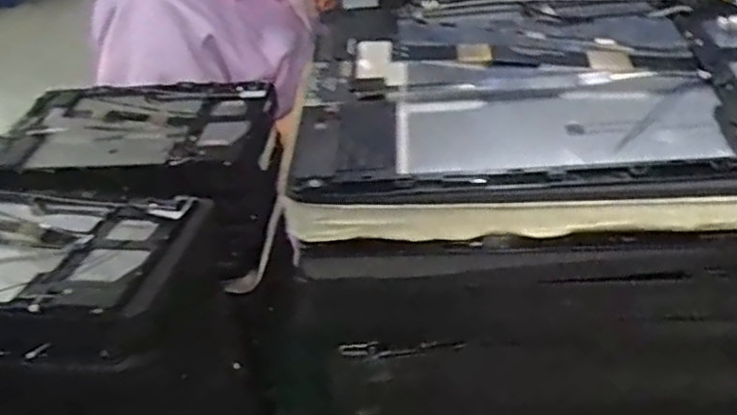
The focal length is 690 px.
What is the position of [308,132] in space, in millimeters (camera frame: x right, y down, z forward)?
(-26, -33, 303)

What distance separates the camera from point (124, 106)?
67.5cm

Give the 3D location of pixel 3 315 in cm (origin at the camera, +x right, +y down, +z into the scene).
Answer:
(-21.5, 6.3, 40.5)

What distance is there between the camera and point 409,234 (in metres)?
0.287

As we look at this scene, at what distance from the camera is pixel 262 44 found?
0.916 metres

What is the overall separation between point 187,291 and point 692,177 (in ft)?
1.486

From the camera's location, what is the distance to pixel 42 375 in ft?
1.368

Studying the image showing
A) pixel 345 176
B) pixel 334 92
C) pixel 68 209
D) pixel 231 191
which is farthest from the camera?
pixel 231 191

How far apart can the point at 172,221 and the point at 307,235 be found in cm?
23.9

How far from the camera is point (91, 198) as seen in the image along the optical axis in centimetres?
52.8

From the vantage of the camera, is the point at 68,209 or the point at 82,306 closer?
the point at 82,306

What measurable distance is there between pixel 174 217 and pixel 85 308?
112mm

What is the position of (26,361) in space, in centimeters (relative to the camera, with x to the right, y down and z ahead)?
(-20.4, 9.2, 41.2)

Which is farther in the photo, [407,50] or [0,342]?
[0,342]

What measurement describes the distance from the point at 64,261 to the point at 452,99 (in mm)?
287

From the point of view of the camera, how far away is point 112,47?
0.877 m

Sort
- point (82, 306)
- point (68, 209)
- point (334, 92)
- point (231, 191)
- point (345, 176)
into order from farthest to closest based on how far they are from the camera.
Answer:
point (231, 191) → point (68, 209) → point (82, 306) → point (334, 92) → point (345, 176)

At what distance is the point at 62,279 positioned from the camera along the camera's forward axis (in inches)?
17.06

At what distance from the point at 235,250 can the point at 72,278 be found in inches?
7.44

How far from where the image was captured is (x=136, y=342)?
1.371 feet

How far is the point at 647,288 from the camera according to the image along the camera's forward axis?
0.975 ft

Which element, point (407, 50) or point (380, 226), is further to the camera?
point (407, 50)

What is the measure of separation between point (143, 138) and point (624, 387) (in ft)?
1.511
